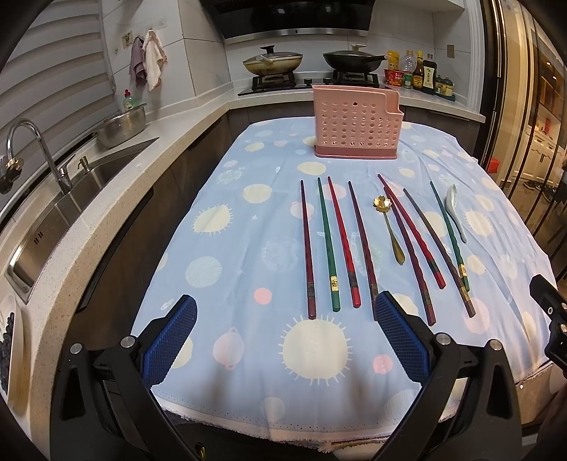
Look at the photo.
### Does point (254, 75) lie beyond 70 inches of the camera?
No.

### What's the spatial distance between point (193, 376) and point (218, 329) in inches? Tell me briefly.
In the real scene, point (193, 376) and point (218, 329) are separated by 2.3 inches, point to point.

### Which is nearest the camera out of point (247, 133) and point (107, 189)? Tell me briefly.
Measured from the camera, the closer of point (247, 133) and point (107, 189) is point (107, 189).

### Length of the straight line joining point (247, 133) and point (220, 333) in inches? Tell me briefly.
The actual distance between point (247, 133) and point (220, 333) is close to 21.7 inches.

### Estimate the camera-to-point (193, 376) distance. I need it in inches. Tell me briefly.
The estimated depth of point (193, 376) from the camera is 6.3 inches.

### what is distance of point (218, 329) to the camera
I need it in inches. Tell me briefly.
Point (218, 329) has a depth from the camera of 7.8 inches.

